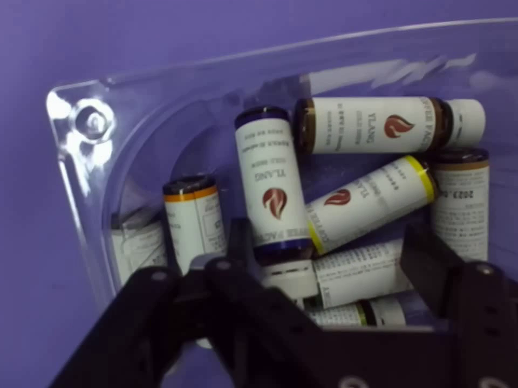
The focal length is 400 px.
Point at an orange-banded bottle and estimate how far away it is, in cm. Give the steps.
Pixel: (192, 221)
Endpoints: (168, 227), (221, 217)
Apparent size = sqrt((221 - 168)^2 + (227 - 217)^2) = 54 px
Physical size: about 2.3 cm
Distance from the camera = focal length * physical size / apparent size = 400 * 2.3 / 54 = 17.0 cm
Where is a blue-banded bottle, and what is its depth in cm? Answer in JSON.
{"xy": [271, 178], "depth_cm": 15.6}
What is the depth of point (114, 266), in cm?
17.3
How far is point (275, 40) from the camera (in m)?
0.175
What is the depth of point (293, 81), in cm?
17.7
